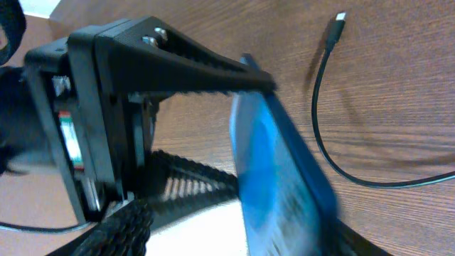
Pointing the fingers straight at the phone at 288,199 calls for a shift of 2.3 cm to the right and 1.3 cm up.
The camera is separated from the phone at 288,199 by 8.3 cm.
